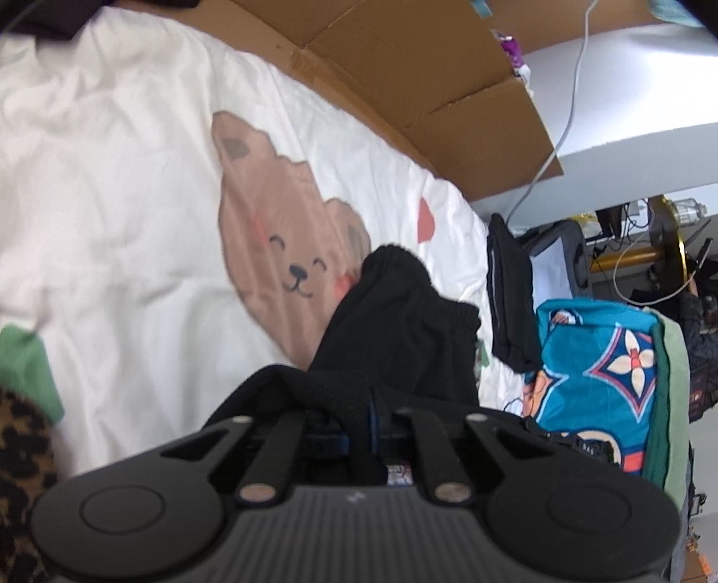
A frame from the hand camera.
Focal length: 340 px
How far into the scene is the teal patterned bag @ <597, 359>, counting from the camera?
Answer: Roughly 59cm from the viewpoint.
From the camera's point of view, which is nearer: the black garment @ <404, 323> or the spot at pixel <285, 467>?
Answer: The spot at pixel <285, 467>, I think.
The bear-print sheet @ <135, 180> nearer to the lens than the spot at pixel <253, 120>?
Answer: Yes
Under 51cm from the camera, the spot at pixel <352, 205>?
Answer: Yes
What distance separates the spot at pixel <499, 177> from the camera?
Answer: Roughly 54cm.
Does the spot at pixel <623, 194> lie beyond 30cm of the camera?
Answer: Yes
